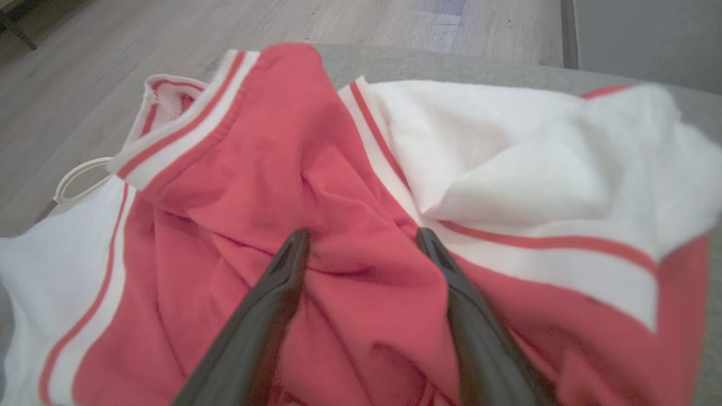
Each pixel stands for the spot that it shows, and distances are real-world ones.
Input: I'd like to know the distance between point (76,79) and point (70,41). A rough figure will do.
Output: 11 in.
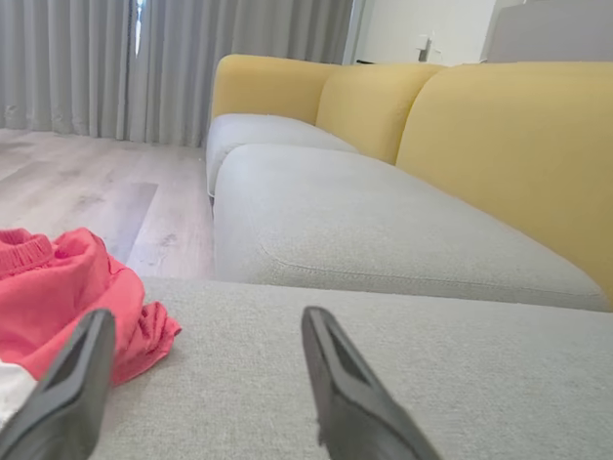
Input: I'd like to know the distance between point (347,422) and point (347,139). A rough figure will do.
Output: 90 in.
